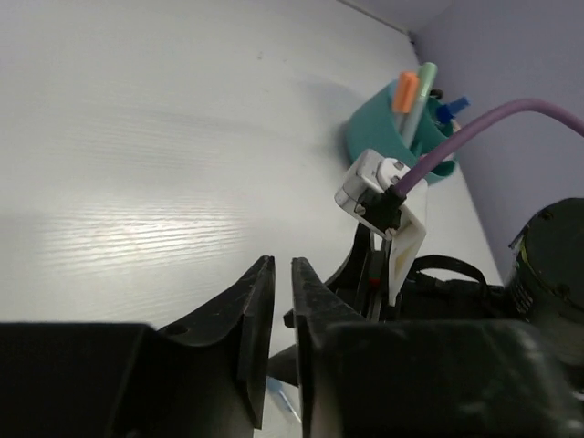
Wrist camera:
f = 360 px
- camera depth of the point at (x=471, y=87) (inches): 29.9
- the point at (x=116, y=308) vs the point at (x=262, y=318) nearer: point at (x=262, y=318)
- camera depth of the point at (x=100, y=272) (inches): 10.7
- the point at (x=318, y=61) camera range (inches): 21.4
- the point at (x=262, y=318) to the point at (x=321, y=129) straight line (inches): 16.3
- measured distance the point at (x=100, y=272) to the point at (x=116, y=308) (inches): 1.2
